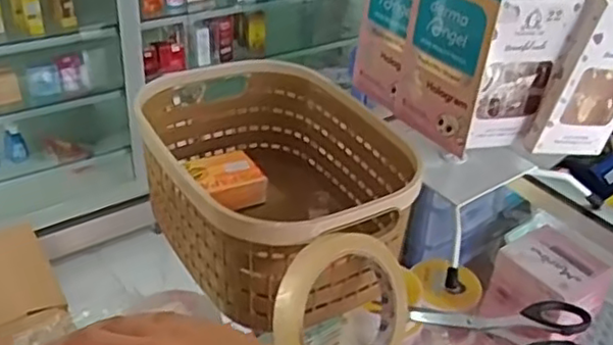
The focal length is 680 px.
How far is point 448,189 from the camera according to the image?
1.802ft

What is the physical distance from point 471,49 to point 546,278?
0.788ft

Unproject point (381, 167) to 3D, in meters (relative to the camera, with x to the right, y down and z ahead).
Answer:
(0.057, -0.003, 0.511)

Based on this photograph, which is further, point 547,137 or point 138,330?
point 547,137

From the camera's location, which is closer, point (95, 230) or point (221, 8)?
point (95, 230)

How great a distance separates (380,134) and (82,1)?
71.72 inches

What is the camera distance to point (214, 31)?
6.553 feet

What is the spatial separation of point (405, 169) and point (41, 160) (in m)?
1.84

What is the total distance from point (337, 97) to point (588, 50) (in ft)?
0.61

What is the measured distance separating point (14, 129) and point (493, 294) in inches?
61.32

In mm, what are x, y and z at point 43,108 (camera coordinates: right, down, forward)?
(-729, -177, 1913)

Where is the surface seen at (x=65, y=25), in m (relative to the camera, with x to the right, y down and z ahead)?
(-0.616, -0.378, 1.769)

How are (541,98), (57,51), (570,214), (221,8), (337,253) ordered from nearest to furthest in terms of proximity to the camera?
1. (337,253)
2. (541,98)
3. (570,214)
4. (57,51)
5. (221,8)

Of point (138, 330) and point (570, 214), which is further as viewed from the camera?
point (570, 214)

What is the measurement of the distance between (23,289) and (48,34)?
4.775 ft

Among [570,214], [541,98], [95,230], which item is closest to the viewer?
[541,98]

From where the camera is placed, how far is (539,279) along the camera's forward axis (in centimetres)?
58.8

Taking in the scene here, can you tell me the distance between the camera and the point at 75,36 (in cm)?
184.7

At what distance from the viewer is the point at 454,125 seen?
483 millimetres

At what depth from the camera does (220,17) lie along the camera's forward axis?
2007mm

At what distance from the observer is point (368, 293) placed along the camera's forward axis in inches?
18.19

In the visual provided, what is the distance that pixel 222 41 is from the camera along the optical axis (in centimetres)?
201.8

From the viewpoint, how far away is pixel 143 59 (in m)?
1.90
